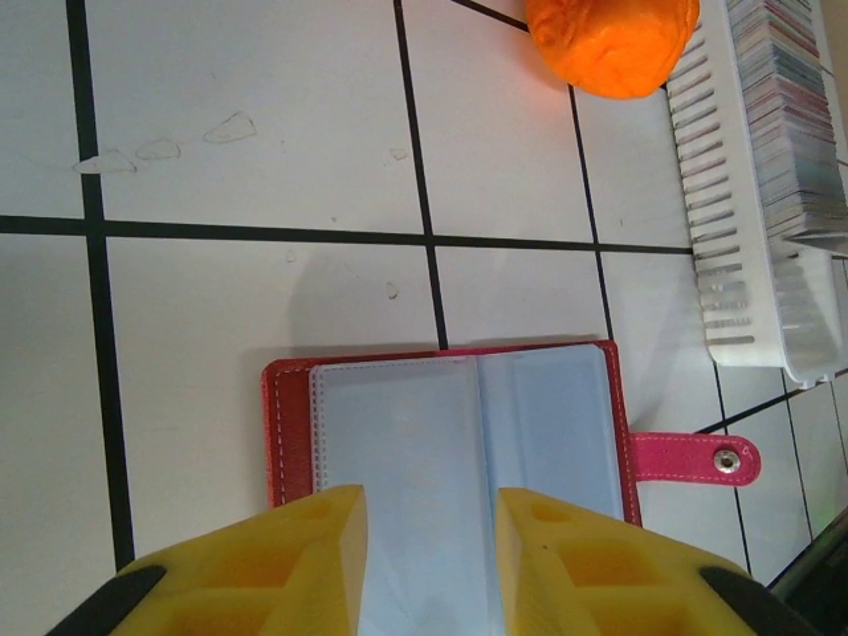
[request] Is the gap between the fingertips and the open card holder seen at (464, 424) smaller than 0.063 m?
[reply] No.
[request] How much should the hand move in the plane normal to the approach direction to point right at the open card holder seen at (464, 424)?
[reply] Right 0.012 m, down 0.036 m.
